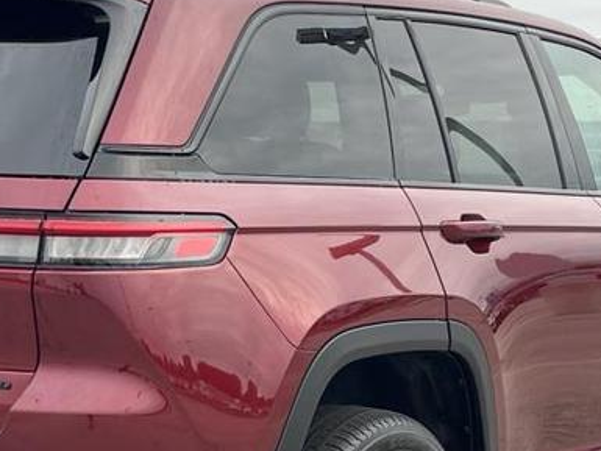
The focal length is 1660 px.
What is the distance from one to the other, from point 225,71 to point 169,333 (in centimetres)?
69

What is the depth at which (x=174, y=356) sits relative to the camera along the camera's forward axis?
335cm

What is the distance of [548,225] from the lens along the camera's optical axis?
15.0 feet

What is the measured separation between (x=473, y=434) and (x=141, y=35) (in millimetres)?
1403

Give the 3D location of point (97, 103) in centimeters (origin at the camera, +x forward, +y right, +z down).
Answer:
(349, -43, -26)

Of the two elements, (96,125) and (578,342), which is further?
(578,342)

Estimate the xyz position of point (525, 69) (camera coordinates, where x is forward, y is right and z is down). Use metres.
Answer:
(4.87, 0.65, -0.45)

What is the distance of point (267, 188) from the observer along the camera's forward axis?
3656mm

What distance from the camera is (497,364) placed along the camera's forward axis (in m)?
4.27

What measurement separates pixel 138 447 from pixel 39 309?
34 centimetres

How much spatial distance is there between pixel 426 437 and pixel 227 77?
1.00 metres

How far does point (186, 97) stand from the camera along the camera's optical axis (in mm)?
3595

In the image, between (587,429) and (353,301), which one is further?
(587,429)

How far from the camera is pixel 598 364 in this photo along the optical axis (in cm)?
475

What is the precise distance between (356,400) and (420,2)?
44.4 inches

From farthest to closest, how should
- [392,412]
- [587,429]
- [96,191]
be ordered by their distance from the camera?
[587,429] > [392,412] > [96,191]

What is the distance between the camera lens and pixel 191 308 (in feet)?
11.1

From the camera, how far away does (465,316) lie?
4.13m

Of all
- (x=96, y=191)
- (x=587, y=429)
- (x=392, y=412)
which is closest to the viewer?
(x=96, y=191)

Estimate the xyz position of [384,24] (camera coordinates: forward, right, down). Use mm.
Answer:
(4350, 218, -523)

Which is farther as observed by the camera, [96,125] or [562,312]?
[562,312]

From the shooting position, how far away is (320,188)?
3808 millimetres

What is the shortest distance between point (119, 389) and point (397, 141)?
1.18 metres
